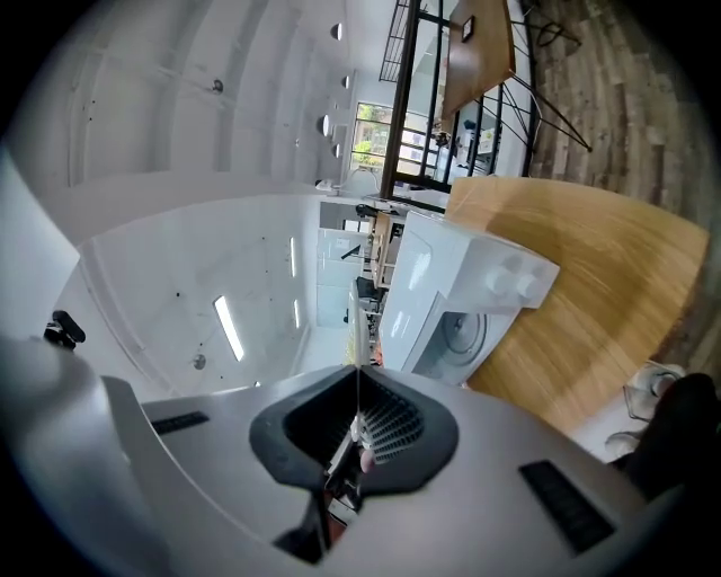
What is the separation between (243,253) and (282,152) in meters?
2.63

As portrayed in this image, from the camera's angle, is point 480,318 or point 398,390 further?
point 480,318

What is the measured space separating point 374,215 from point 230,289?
3.12m

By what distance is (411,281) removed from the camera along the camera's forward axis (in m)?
0.36

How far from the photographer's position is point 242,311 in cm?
337.9

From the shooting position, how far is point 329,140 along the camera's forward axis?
4465 mm

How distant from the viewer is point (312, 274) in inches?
221.28

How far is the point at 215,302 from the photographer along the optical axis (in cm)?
176.1

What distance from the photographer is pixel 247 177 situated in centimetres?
115.1

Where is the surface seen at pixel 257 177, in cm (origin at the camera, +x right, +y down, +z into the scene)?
(-97.4, -102.1, 129.4)

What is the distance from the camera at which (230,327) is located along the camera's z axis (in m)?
2.08

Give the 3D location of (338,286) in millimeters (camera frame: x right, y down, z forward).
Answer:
(-763, 34, 5746)

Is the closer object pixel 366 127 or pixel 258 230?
pixel 258 230

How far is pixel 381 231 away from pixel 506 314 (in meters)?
2.09

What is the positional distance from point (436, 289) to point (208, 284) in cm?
341.8

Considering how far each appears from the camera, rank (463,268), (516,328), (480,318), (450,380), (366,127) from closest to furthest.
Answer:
(463,268) < (516,328) < (480,318) < (450,380) < (366,127)

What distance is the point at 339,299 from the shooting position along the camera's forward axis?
5.90m

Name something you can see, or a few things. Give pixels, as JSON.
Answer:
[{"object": "plate", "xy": [358, 321]}]
